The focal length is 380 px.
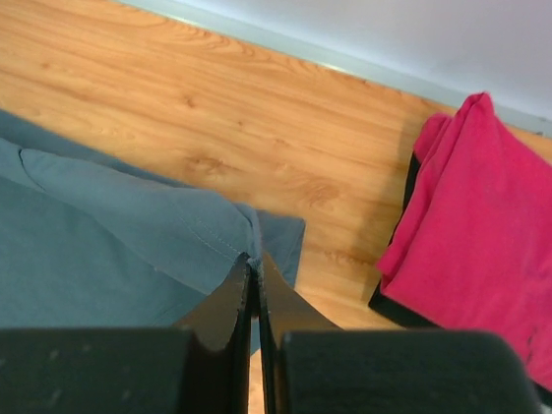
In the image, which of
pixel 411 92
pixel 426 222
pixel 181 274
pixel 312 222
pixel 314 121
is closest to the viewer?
pixel 426 222

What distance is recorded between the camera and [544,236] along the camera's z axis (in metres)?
0.333

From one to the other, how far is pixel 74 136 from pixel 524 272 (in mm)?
417

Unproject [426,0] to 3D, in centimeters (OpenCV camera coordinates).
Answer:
(13.9, -19.0, 35.8)

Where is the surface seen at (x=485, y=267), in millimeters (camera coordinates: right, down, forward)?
(163, 48, 302)

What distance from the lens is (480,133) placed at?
1.101 feet

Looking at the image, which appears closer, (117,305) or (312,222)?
(117,305)

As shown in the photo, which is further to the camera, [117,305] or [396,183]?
[396,183]

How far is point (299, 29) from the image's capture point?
43.1 centimetres

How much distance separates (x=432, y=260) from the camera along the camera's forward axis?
290 mm

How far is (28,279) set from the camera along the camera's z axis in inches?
12.51

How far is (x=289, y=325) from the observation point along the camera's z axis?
8.2 cm

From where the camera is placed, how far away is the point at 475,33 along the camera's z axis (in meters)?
0.381

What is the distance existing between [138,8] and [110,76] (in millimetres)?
89

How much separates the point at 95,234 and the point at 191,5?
0.279 m

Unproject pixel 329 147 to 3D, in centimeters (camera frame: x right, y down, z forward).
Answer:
(5.4, -6.0, 39.6)

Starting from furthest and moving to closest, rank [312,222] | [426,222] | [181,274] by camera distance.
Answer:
[312,222] > [181,274] > [426,222]

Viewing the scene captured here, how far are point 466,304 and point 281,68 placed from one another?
28.9cm

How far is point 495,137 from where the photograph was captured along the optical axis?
33.8 centimetres

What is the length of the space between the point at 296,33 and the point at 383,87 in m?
0.116

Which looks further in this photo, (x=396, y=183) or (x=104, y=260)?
(x=396, y=183)

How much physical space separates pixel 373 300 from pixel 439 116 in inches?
7.04

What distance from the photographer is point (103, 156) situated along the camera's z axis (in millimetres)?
356
